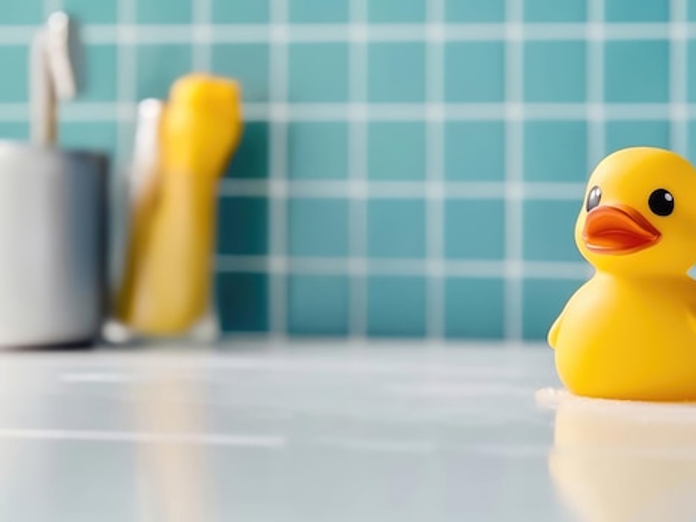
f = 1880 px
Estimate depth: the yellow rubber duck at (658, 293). 61.6 cm
